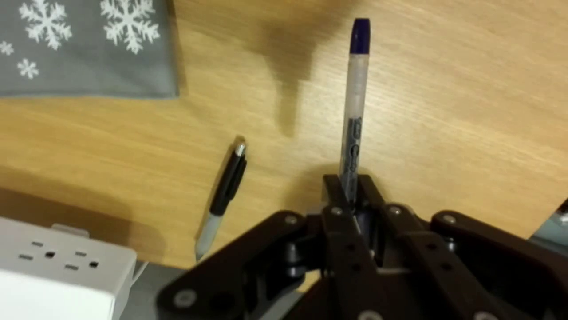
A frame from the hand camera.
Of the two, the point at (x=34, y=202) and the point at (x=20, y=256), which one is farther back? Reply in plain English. the point at (x=34, y=202)
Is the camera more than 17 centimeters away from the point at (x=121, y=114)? Yes
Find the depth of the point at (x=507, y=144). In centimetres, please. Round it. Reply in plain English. Roughly 27 centimeters from the viewpoint.
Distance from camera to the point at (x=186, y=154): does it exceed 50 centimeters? No
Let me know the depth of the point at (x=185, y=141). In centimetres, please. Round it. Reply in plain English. Depth: 26 centimeters.
